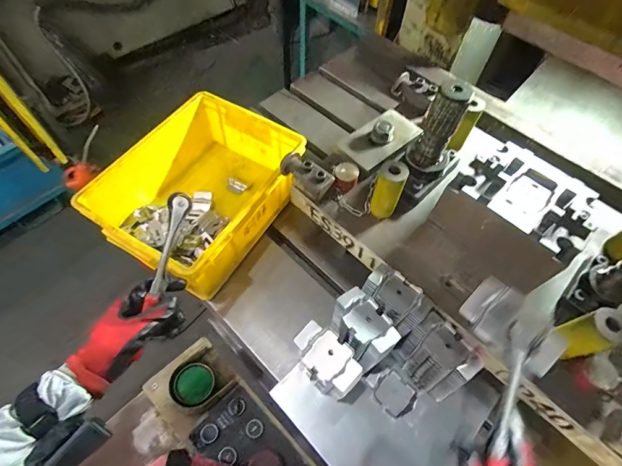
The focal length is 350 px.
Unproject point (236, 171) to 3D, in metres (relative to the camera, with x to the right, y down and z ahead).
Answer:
(-0.173, -0.143, 0.813)

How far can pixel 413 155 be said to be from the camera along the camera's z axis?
0.569 m

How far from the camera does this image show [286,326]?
0.626 meters

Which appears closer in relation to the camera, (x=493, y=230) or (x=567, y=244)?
(x=567, y=244)

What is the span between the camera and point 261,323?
615 mm

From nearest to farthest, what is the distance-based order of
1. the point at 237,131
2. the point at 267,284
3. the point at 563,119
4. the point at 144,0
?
the point at 267,284, the point at 237,131, the point at 563,119, the point at 144,0

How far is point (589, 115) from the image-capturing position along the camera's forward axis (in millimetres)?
1033

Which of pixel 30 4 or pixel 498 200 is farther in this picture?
pixel 30 4

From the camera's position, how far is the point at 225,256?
0.601m

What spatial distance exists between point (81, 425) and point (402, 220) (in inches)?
19.36

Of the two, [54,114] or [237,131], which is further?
[54,114]

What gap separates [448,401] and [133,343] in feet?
1.435

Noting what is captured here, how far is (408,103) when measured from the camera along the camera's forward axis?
0.729 m

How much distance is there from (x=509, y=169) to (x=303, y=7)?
1.288 metres

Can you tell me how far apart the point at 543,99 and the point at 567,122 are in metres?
0.103

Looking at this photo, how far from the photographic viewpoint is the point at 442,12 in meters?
0.300

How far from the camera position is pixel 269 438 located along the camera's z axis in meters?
0.629

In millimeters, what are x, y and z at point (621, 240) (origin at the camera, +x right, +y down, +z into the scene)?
(466, 12, 525)

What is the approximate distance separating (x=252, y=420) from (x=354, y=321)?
33.1 cm

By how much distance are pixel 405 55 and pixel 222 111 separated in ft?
1.811

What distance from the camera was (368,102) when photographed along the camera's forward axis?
945mm

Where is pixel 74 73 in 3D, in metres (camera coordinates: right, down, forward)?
(-1.397, -0.940, 2.064)

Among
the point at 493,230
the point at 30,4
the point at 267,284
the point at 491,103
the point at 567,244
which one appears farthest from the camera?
the point at 30,4
